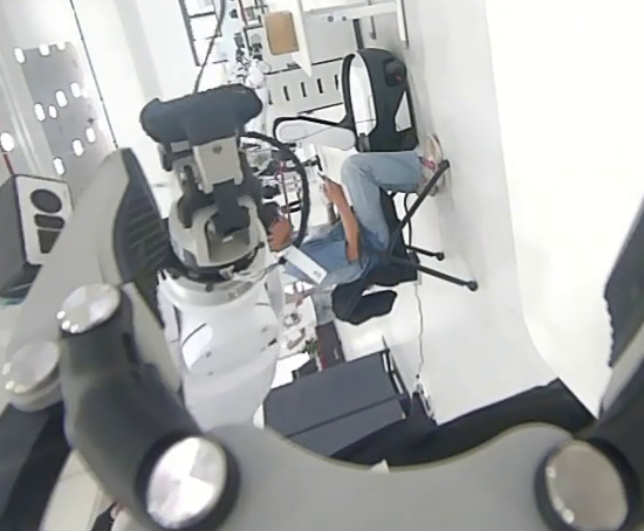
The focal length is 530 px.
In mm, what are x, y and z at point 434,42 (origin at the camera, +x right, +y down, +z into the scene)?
(546, -1071, 2317)

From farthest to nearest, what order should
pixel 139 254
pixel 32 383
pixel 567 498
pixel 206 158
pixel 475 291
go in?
pixel 475 291
pixel 206 158
pixel 139 254
pixel 32 383
pixel 567 498

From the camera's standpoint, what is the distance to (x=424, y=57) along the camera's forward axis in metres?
2.524

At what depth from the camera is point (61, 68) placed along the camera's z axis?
6.475 m

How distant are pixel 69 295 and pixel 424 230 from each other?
135.49 inches

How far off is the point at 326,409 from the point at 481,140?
3.385 metres

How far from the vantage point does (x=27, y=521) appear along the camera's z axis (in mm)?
84

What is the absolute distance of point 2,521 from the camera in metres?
0.081

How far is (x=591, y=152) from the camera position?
0.400 m

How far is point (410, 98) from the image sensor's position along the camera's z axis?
291.9 cm

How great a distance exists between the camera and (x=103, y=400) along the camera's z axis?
0.078 m

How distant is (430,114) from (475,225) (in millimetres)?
647

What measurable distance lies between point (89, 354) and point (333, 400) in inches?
201.10

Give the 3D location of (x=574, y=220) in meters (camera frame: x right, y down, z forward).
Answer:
(0.234, -0.041, 0.463)

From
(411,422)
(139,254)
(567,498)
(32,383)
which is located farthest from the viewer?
(411,422)

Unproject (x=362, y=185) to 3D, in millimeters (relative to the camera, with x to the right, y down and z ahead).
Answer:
(230, -451, 2844)

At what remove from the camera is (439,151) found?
2.738 meters

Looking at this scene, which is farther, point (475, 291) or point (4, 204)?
point (475, 291)

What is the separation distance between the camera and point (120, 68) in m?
6.578

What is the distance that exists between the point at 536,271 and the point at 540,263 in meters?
0.015

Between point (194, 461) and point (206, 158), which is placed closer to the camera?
point (194, 461)

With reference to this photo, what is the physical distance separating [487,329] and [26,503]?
2.908m

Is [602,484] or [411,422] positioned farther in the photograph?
[411,422]
